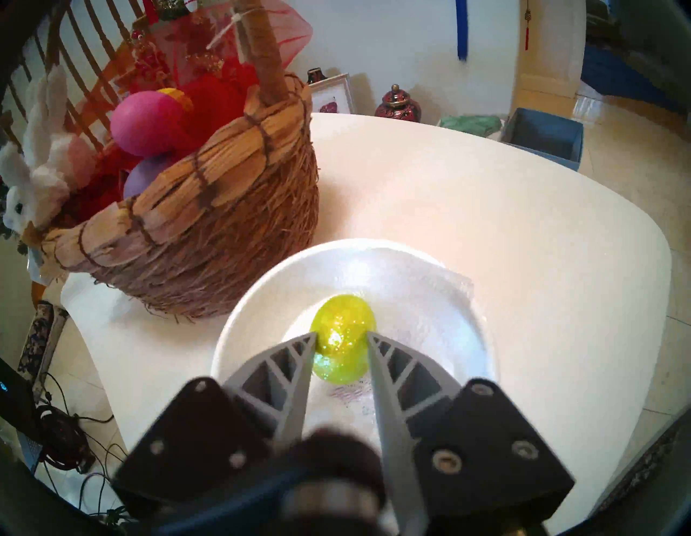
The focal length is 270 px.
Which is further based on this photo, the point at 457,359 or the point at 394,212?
the point at 394,212

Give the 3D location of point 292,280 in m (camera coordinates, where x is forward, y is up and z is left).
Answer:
(0.166, -0.009, 0.030)

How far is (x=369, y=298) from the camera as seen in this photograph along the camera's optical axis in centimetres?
17.2

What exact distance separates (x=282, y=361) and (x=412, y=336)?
3.44 inches

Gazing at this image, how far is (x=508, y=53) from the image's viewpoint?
2.962 ft

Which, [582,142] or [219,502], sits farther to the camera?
[582,142]

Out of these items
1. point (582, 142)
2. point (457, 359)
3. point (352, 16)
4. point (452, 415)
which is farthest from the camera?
point (352, 16)

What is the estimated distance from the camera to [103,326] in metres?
0.246

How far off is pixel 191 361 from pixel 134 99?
0.615 ft

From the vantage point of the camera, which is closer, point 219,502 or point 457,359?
point 219,502

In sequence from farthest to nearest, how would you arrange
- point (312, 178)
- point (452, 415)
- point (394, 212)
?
point (394, 212)
point (312, 178)
point (452, 415)

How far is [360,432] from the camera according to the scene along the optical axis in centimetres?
13.4

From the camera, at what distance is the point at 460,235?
0.209m

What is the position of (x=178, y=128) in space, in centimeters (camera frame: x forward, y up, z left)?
(14.5, 8.3, 9.9)

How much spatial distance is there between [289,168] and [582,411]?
23.3cm

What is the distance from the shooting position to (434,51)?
103.6 cm

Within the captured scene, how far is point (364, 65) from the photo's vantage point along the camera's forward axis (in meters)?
1.204

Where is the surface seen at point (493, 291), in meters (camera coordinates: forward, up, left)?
(0.176, -0.018, -0.106)

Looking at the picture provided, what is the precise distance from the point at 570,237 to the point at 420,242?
0.120 meters

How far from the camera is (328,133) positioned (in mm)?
364

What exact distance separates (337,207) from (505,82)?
1287 mm

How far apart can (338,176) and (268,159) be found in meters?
0.161

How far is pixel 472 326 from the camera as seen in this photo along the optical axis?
0.393ft
